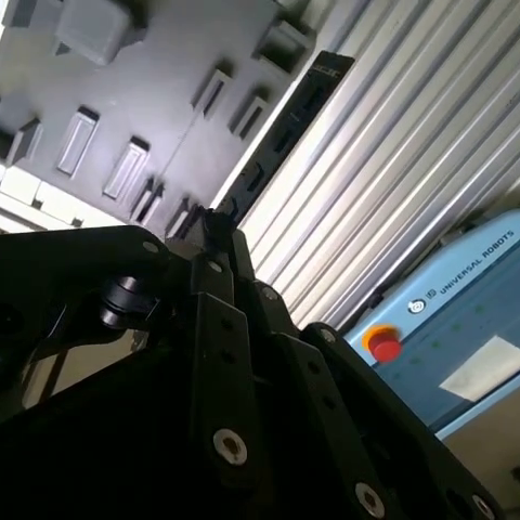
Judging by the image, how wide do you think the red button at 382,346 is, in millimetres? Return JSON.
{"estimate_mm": 27}

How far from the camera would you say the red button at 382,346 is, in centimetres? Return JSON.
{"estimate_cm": 41.0}

